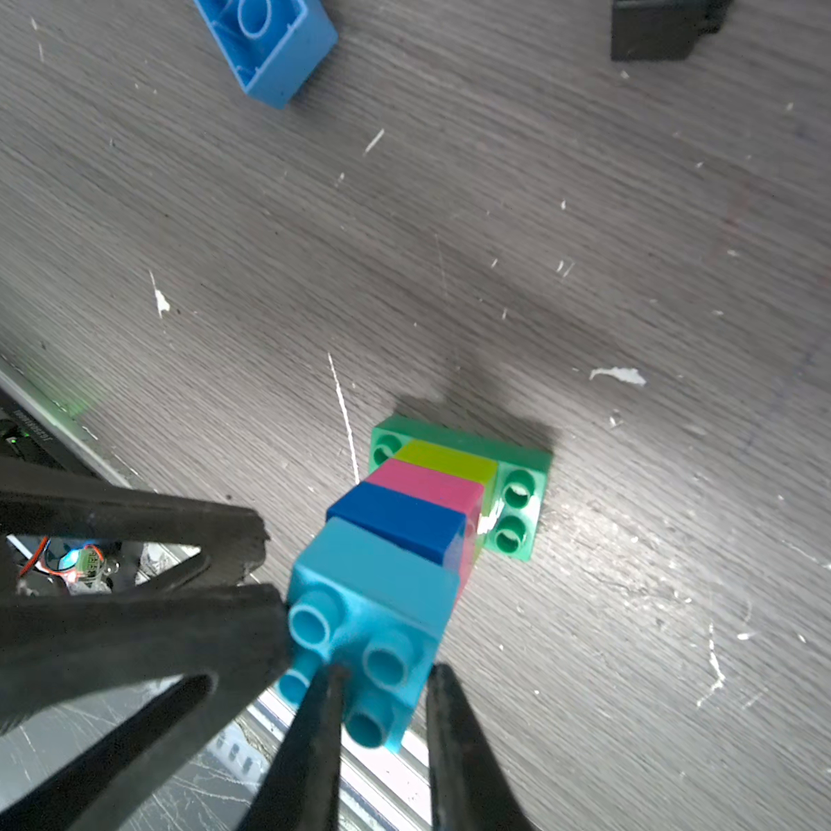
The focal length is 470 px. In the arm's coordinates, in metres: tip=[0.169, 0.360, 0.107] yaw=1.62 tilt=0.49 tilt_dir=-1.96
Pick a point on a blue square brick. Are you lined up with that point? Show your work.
Blue square brick: pixel (425, 527)
Where the gripper would land: (396, 685)
Offset right in the picture: about -0.005 m, after correcting for the viewing angle (in raw pixels, the point is right of the landing spot)
Offset up in the picture: about 0.020 m
Picture right, in the arm's axes = (cos(yaw), sin(yaw)) = (cos(1.62), sin(1.62)) = (-0.049, 0.999)
Picture up, in the arm's axes = (-sin(yaw), cos(yaw)) = (-0.999, -0.049)
Move = offset right * picture right + offset up * picture up = -0.005 * (-0.049, 0.999) + 0.020 * (-0.999, -0.049) = (-0.020, -0.006) m
Goal = tip + move = (0.169, 0.360) + (-0.020, -0.006) = (0.149, 0.354) m
Distance to move = sqrt((-0.020)^2 + (-0.006)^2) = 0.021 m
Lined up (within 0.02 m)? 0.021 >= 0.02, so no
